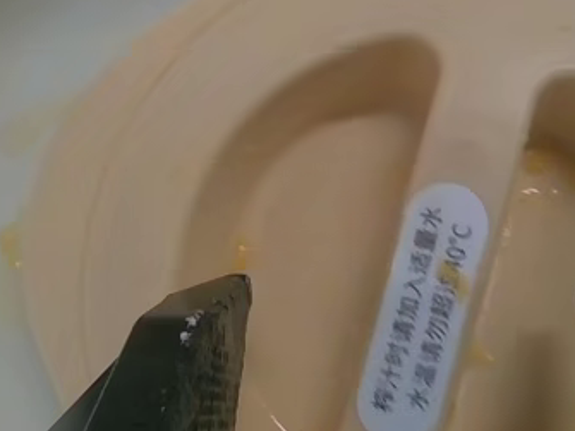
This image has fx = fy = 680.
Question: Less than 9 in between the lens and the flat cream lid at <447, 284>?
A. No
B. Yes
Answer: B

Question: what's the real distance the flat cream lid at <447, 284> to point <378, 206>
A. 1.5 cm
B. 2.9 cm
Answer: B

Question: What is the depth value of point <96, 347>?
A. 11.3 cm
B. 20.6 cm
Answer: A

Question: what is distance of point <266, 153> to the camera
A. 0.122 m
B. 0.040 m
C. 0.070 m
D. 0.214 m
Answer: A

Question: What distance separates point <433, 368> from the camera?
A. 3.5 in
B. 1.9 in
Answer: A

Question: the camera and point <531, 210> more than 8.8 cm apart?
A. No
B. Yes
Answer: B

